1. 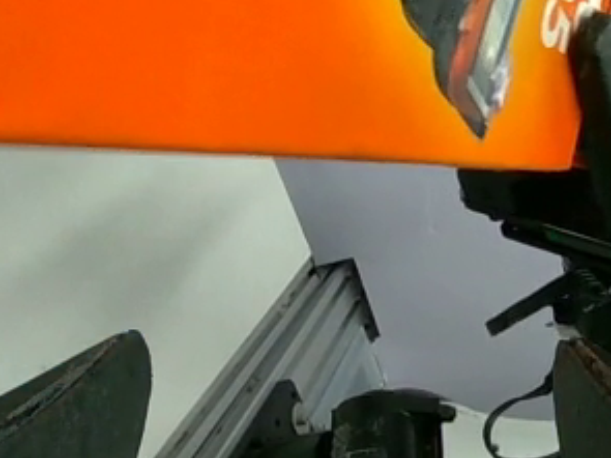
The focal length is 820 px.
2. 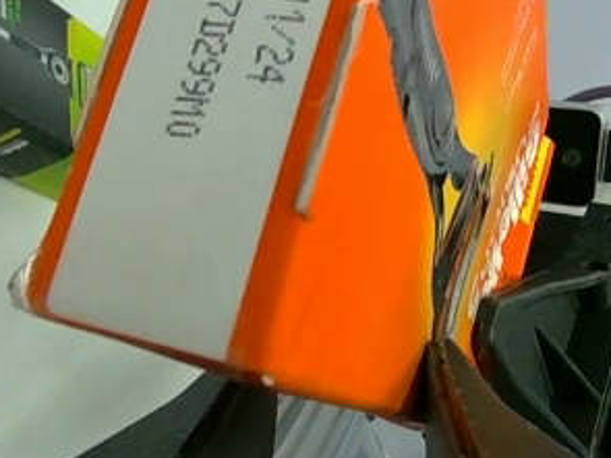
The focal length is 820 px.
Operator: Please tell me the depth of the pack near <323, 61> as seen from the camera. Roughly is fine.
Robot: The camera is 0.10 m from the pack near <323, 61>.
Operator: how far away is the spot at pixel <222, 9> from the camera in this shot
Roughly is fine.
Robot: About 0.10 m from the camera.
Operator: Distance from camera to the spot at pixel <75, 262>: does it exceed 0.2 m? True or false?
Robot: False
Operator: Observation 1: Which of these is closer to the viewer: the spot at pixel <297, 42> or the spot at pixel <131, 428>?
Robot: Looks like the spot at pixel <297, 42>.
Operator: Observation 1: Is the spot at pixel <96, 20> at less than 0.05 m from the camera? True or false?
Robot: False
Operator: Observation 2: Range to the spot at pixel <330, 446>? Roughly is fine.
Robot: Close to 0.79 m.
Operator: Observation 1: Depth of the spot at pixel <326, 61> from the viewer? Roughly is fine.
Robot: I'd say 0.11 m.
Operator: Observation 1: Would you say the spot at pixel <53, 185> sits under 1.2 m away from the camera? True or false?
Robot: True
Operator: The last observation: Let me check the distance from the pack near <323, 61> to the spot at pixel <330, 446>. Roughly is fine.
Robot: My estimate is 0.73 m.
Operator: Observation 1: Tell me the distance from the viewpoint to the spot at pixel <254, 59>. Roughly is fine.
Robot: Approximately 0.10 m.
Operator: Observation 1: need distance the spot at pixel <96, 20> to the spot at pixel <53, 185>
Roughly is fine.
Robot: It comes to 0.44 m.
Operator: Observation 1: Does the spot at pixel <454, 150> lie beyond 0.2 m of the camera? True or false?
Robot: False
